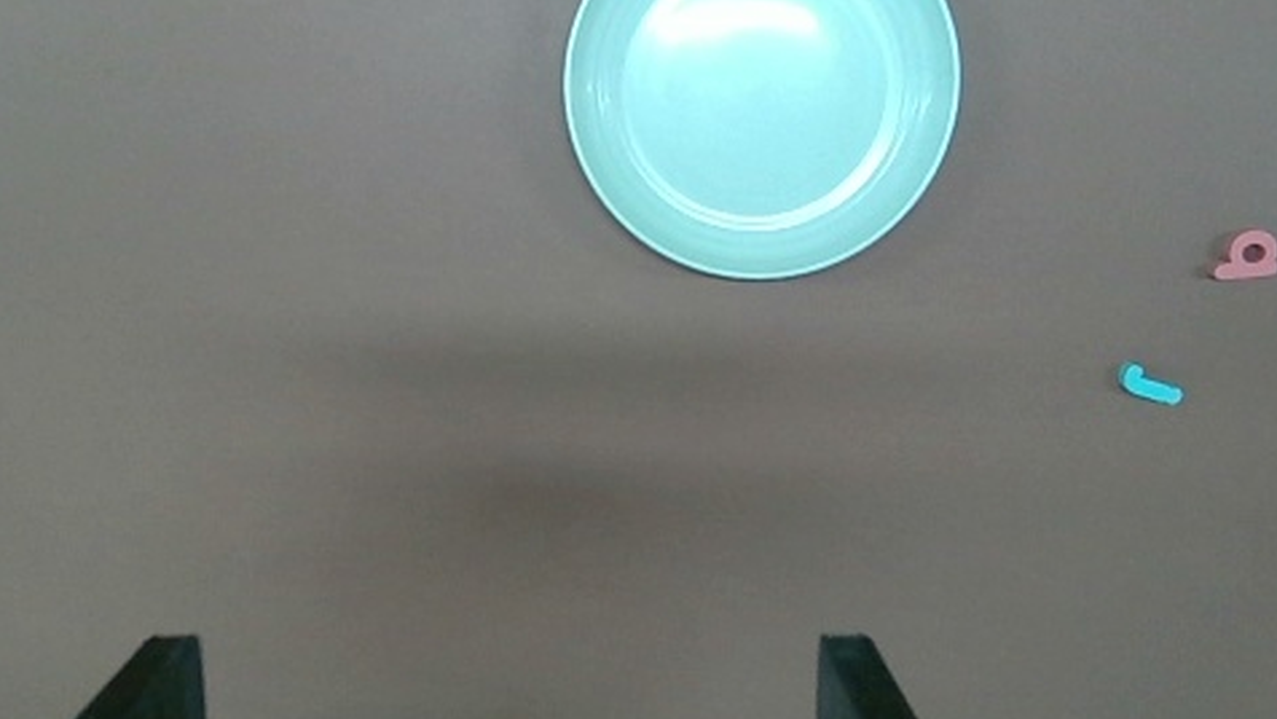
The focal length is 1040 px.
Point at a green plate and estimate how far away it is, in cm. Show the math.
Location: (765, 49)
Edge pixels: (564, 80), (959, 80)
Size in pixels = 959 - 564 = 395 px
Real size ≈ 19.7 cm
Distance = focal length * real size / size in pixels = 1040 * 19.7 / 395 = 51.9 cm
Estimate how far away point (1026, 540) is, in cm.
57.1
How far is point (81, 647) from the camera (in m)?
0.61
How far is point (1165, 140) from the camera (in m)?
0.54
